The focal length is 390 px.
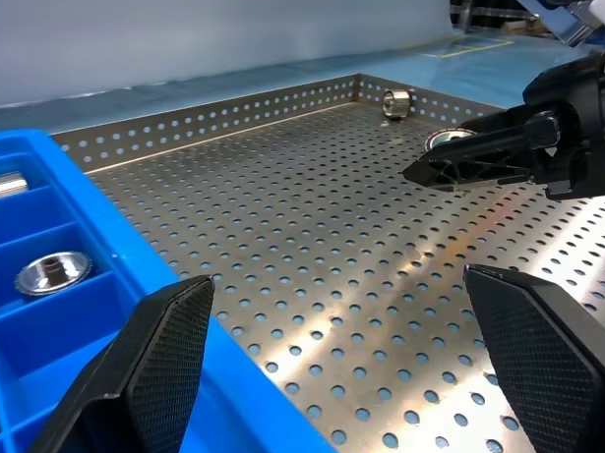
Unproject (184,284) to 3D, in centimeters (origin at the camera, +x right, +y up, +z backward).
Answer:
(-2.9, -1.4, -9.4)

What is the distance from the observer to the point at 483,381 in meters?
0.19

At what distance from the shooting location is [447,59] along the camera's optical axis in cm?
87.8

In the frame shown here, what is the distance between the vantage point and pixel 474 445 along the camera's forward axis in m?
0.16

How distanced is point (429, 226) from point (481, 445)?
16.5 centimetres

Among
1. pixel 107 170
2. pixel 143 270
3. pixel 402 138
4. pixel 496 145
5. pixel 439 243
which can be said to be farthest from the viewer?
pixel 402 138

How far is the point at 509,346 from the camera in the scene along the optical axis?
85mm

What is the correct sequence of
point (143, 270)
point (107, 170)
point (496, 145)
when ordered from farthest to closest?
point (107, 170) → point (496, 145) → point (143, 270)

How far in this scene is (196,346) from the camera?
0.296 ft

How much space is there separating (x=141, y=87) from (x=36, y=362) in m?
0.52

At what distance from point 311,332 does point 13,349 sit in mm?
137

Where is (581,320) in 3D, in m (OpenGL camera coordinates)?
(0.050, -0.017, -0.069)

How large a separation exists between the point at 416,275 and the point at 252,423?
17.2 centimetres

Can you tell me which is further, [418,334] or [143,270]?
[418,334]

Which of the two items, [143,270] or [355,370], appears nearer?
[143,270]

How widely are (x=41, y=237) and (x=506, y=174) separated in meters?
0.24

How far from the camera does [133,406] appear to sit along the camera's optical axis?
0.06 meters

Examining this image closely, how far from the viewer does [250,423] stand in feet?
0.34

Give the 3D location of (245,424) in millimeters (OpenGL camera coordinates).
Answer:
(-15, -54, -105)

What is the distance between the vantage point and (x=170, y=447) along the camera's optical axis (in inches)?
2.85

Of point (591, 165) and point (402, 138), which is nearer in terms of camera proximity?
point (591, 165)

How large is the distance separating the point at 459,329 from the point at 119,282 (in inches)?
7.01

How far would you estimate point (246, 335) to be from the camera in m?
0.21
